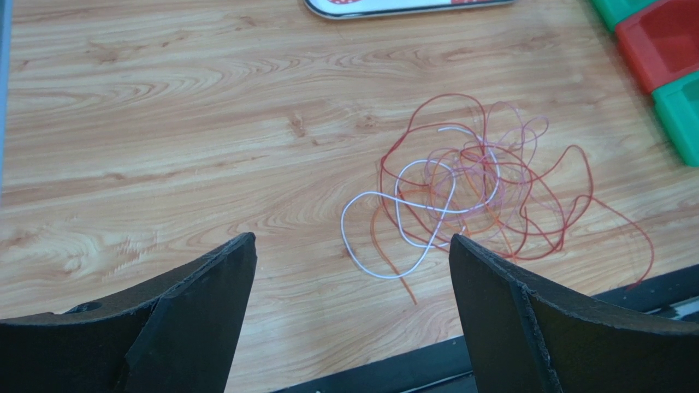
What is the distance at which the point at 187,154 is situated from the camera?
0.413 m

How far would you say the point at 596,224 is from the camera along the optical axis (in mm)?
446

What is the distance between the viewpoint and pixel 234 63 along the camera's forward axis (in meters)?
0.464

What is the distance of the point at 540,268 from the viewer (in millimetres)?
417

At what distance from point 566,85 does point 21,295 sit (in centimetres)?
71.3

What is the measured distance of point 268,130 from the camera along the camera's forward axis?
1.432 feet

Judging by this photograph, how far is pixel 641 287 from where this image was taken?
42.7cm

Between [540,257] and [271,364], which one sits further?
[540,257]

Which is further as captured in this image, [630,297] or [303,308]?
[630,297]

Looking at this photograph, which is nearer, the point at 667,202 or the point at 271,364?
the point at 271,364

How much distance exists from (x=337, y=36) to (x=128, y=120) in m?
0.293

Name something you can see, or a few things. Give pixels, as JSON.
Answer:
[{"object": "cables", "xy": [475, 192]}]

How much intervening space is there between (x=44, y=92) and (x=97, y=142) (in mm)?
96

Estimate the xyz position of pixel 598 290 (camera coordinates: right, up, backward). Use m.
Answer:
(0.290, -0.108, -0.416)

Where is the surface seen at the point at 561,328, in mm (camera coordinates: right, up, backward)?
(41, -25, -69)

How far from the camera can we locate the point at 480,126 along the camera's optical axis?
47.6 cm

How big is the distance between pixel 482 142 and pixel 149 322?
1.510 feet

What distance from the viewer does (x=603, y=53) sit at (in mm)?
553
